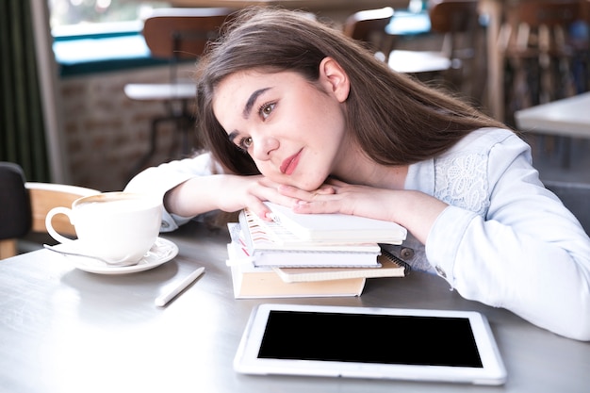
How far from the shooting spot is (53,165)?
3.27 metres

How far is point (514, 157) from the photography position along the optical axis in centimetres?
111

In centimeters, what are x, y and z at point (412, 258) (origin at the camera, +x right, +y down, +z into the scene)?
(17, 9, 107)

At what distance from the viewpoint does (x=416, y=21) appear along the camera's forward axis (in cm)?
644

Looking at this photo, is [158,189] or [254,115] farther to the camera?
[158,189]

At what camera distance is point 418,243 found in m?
1.07

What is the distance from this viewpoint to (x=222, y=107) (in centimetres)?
110

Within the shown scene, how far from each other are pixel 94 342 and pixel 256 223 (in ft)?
1.00

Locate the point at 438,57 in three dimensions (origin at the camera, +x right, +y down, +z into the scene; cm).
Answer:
(90, -87, 447)

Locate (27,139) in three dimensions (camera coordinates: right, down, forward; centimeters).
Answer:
(-119, -25, 320)

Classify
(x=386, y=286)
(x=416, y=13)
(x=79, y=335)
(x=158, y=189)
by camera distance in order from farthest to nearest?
(x=416, y=13) > (x=158, y=189) > (x=386, y=286) > (x=79, y=335)

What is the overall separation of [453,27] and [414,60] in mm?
292

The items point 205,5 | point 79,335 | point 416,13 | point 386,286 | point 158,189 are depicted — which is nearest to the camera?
point 79,335

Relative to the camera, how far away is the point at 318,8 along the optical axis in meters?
3.98

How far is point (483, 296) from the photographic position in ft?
2.79

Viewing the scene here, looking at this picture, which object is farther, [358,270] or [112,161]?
[112,161]

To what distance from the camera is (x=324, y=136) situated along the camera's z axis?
42.8 inches

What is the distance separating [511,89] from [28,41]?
3664mm

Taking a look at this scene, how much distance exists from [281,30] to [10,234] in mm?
712

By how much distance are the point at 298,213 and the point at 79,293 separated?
304mm

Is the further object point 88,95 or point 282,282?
point 88,95

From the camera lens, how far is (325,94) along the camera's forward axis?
113 centimetres

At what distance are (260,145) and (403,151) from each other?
0.25 meters
